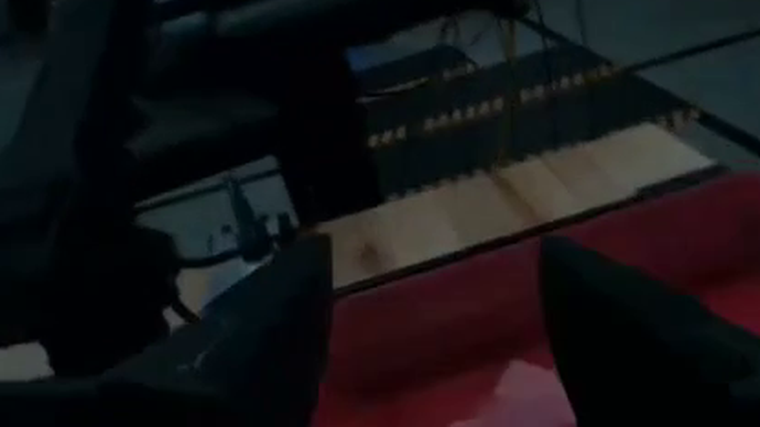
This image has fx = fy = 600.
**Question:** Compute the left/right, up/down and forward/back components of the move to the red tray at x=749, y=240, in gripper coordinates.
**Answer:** Shift 18.1 cm to the right, 9.4 cm down and 17.8 cm forward.

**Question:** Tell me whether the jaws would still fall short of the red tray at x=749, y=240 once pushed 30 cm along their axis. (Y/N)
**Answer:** N

